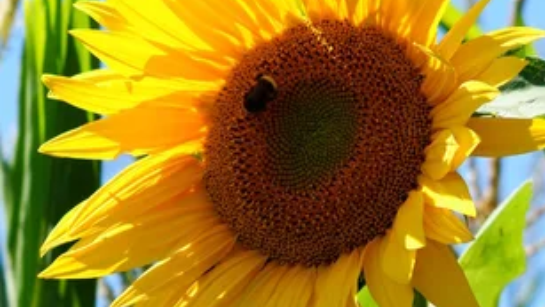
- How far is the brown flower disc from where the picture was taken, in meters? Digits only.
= 0.893
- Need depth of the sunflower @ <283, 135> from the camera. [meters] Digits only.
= 0.908
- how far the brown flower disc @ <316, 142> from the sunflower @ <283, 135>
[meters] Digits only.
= 0.022
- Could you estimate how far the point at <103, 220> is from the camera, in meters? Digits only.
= 0.874
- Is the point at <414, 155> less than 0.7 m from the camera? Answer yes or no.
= no
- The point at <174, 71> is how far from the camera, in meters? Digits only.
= 0.885
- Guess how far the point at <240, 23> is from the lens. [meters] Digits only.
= 0.886
